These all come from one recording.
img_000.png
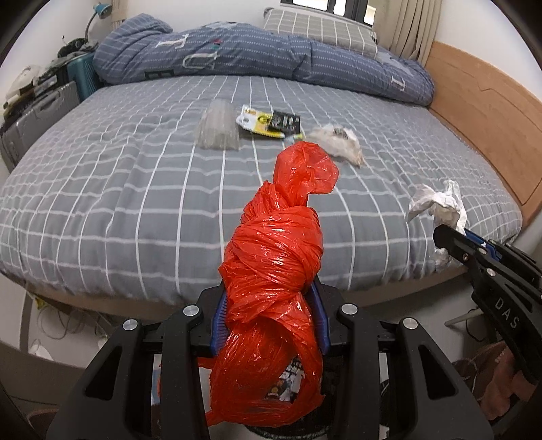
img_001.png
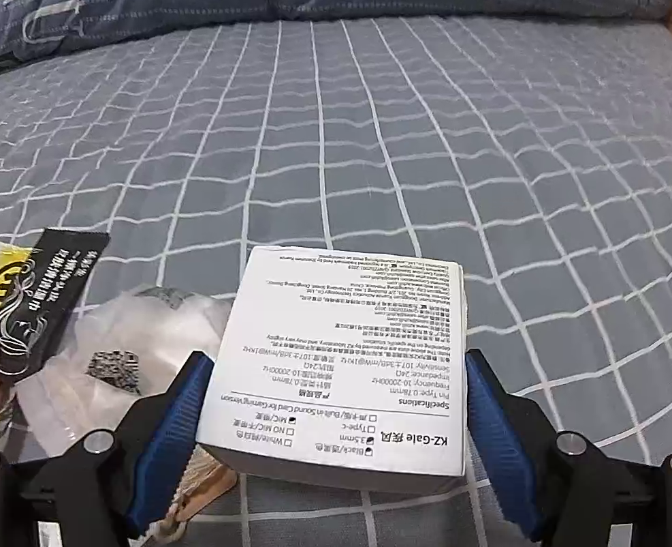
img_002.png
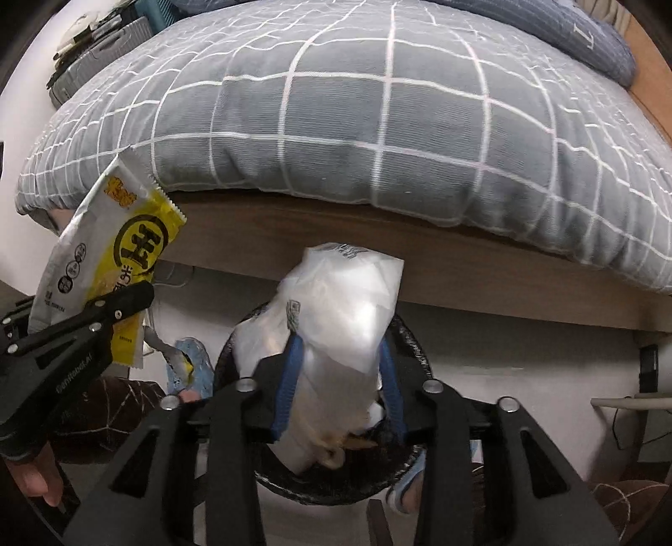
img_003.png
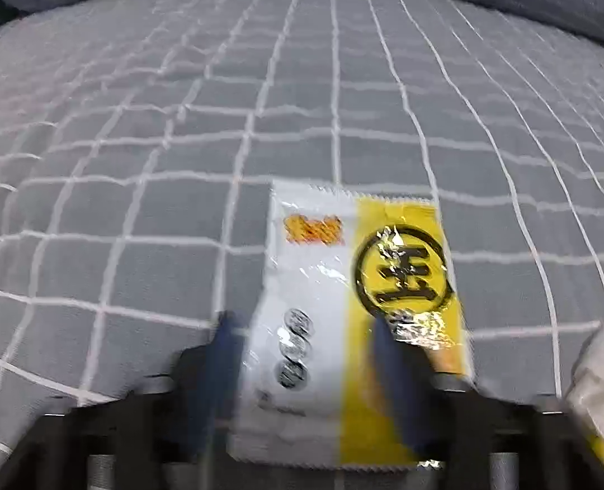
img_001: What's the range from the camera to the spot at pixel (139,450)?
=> Roughly 7.4cm.
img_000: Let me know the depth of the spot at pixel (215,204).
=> Looks like 22.4cm.
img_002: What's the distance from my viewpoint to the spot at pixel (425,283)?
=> Its depth is about 26.0cm.
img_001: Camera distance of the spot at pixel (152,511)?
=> 6.9cm or so.
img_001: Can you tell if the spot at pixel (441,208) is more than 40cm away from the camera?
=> No.
